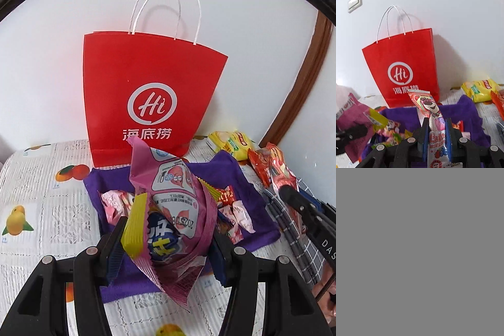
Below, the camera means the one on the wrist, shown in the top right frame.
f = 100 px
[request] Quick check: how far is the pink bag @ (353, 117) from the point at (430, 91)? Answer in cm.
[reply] 26.9 cm
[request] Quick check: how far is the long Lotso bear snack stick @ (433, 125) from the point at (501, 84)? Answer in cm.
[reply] 52.9 cm
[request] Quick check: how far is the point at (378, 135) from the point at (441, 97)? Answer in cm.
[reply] 29.1 cm
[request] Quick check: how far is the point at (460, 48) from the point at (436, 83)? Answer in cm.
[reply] 18.2 cm
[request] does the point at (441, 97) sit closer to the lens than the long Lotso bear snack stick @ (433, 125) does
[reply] No
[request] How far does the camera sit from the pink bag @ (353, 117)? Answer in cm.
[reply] 13.4 cm
